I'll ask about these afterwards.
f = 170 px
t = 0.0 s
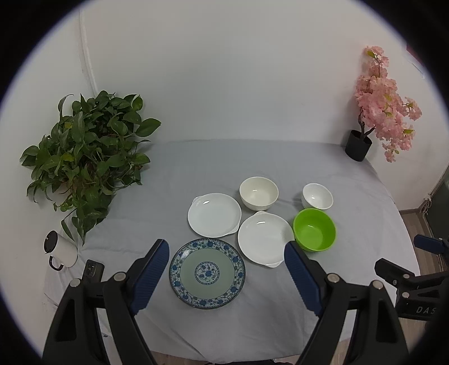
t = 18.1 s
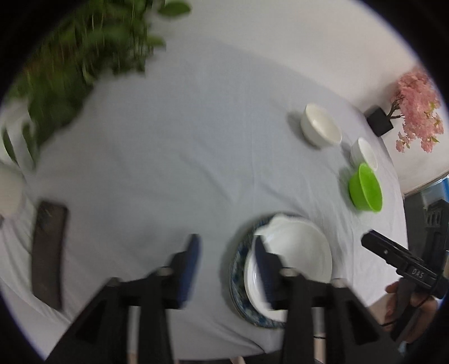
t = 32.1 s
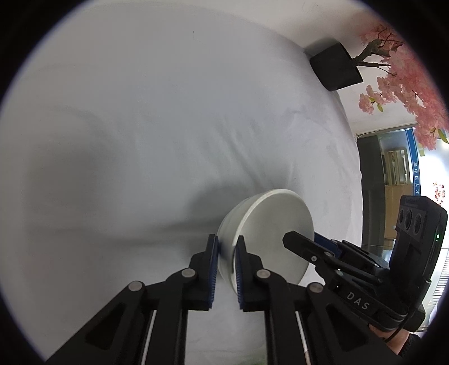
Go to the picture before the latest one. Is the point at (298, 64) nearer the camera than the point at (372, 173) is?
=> nope
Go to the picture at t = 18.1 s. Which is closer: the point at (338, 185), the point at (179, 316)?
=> That would be the point at (179, 316).
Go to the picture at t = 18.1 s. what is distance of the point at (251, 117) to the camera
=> Its depth is about 318mm.
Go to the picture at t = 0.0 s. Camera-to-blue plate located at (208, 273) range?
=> 380mm.
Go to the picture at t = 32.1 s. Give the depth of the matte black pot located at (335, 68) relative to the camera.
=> 272mm, roughly.
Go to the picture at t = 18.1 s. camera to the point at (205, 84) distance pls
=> It's 323mm away.
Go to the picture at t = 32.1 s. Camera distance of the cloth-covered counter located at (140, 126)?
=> Looks like 125mm.
